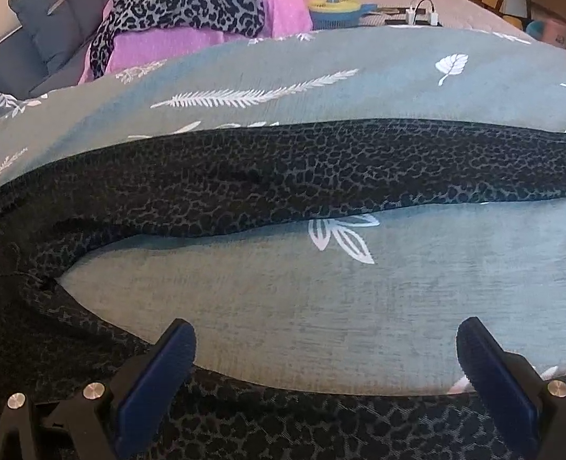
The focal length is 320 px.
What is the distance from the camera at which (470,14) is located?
3.810 ft

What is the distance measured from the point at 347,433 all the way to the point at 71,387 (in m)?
0.210

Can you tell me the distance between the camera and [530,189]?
0.754 feet

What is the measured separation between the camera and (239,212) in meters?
0.267

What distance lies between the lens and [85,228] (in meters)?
0.290

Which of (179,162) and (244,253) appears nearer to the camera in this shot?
(244,253)

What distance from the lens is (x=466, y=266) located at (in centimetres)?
21.1

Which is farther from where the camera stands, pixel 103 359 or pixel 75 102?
pixel 75 102

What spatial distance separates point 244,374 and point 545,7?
3.511m

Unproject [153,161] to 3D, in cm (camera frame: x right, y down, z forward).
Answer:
(-15.1, -7.7, 34.7)

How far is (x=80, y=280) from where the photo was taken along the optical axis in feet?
0.870

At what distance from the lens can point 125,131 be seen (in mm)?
418

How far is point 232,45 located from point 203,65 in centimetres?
6.5

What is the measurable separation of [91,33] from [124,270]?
1444mm

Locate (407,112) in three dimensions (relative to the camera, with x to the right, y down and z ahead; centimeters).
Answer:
(14.0, -13.7, 33.6)

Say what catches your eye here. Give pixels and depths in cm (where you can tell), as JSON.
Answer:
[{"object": "grey headboard cushion", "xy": [61, 24]}, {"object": "blue-green leaf-patterned bedspread", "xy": [485, 265], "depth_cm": 20.7}]

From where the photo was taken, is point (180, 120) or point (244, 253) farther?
point (180, 120)

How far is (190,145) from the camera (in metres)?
0.353
